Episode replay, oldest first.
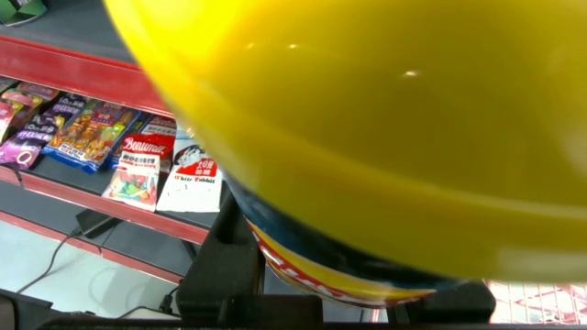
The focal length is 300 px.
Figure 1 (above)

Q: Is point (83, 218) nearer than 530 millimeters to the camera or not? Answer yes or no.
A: No.
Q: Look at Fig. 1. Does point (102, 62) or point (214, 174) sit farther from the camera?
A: Point (214, 174).
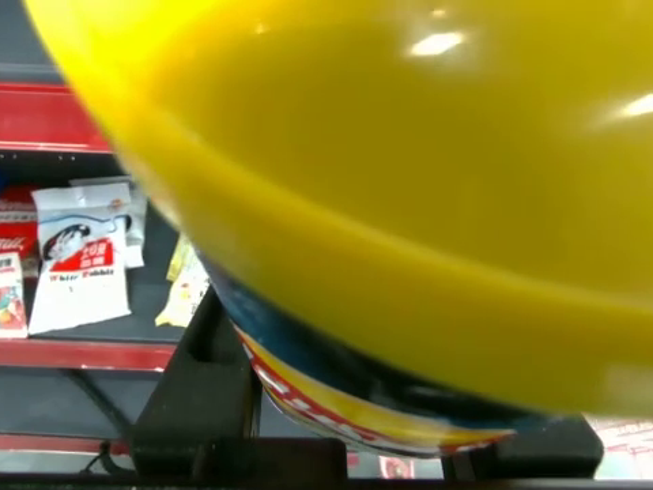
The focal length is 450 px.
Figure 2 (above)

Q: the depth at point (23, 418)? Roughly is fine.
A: About 901 millimeters.
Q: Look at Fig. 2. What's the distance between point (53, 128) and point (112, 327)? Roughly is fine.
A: About 415 millimeters.
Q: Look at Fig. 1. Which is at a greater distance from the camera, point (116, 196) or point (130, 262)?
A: Point (130, 262).
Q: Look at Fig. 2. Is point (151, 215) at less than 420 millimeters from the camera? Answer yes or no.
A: No.
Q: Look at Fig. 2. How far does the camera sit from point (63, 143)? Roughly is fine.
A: About 267 millimeters.
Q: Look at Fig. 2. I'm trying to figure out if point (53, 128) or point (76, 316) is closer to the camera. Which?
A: Point (53, 128).
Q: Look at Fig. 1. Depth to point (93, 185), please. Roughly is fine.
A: About 656 millimeters.
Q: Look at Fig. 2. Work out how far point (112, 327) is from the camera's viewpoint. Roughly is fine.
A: About 608 millimeters.
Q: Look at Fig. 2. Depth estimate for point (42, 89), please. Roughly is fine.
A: About 252 millimeters.
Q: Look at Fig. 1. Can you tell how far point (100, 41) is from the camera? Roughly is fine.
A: About 273 millimeters.
